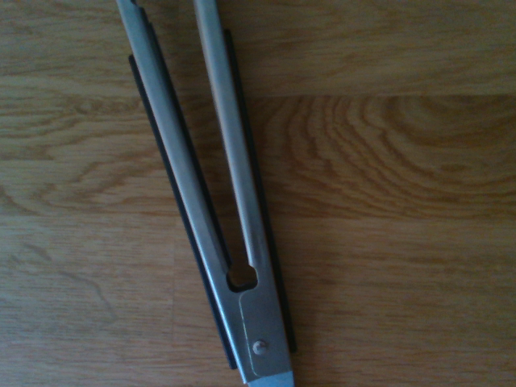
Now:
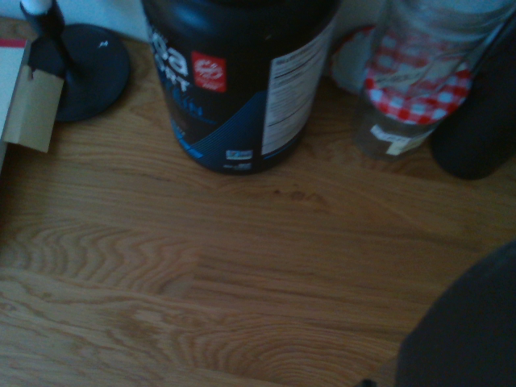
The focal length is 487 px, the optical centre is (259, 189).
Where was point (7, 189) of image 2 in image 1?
out of view
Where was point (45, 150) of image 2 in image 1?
out of view
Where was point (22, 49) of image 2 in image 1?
out of view
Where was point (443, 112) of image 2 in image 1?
out of view
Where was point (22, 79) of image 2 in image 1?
out of view
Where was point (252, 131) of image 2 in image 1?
out of view
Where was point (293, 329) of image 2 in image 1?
out of view
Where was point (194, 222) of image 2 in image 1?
out of view
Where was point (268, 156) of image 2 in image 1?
out of view
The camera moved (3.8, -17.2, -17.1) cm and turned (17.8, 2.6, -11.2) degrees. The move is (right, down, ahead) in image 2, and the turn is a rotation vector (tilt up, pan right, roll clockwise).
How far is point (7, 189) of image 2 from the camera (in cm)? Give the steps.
In image 1: out of view, so can't triangulate
Depth ≈ 44.3 cm
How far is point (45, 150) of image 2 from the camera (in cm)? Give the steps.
In image 1: out of view, so can't triangulate
Depth ≈ 44.8 cm
